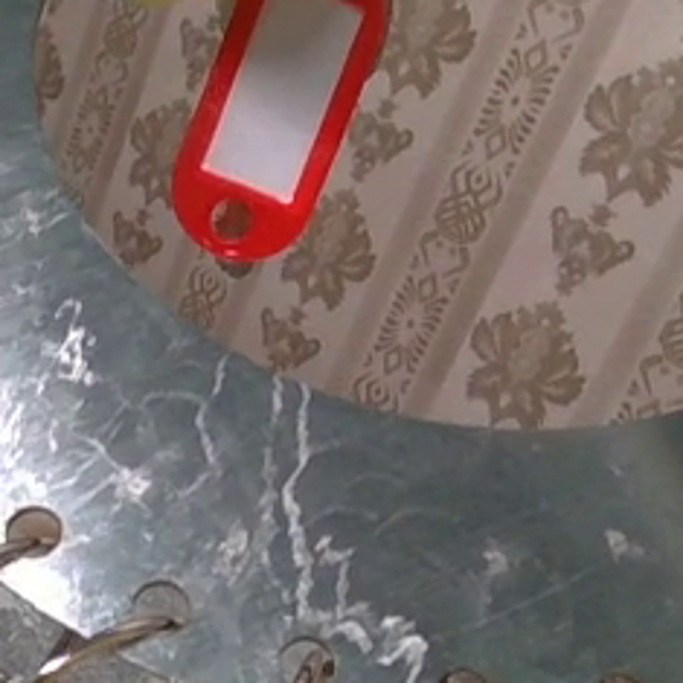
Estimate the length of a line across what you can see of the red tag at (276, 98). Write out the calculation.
Real span ≈ 2.1 cm
Edge pixels: (211, 73), (347, 125)
Apparent span = √((347 − 211)² + (125 − 73)²) = 146 px
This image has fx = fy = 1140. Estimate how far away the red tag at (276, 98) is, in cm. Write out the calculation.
Distance = focal length × real span ÷ apparent span = 1140 × 2.1 ÷ 146 = 16.4 cm
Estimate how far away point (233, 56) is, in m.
0.166
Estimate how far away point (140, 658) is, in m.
0.082
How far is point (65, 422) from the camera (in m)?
0.090
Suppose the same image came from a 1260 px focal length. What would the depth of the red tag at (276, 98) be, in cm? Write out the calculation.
Distance = focal length × real span ÷ apparent span = 1260 × 2.1 ÷ 146 = 18.1 cm
